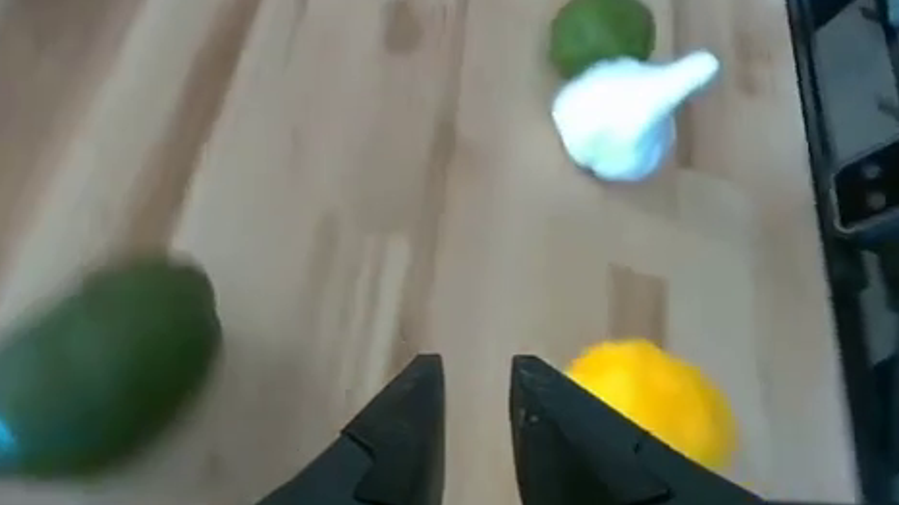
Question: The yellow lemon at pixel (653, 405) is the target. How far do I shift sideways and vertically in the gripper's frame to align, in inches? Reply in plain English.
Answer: Shift 2.8 in right and 2.5 in down.

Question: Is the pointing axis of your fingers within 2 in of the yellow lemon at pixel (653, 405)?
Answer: no

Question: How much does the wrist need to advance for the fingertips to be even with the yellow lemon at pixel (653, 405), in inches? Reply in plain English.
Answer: About 3.8 in.

